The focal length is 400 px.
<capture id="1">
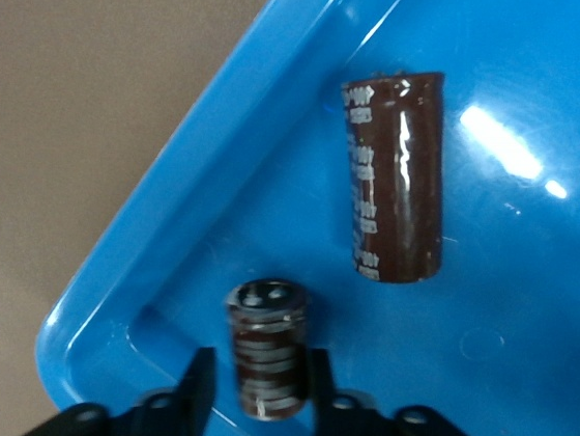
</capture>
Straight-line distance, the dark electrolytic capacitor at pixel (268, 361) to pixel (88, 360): 8 cm.
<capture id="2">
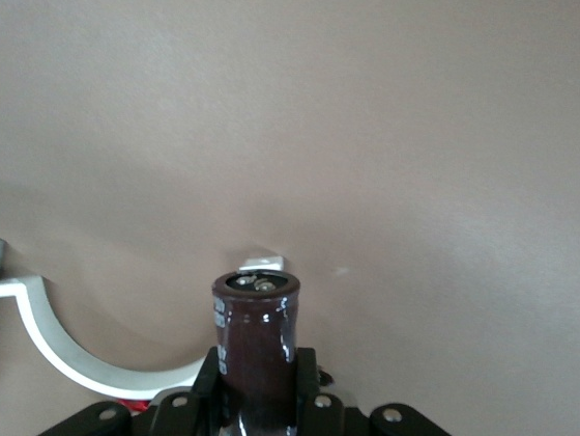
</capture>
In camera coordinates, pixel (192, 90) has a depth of 27 cm.
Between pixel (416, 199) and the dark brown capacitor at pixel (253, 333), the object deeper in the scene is pixel (416, 199).
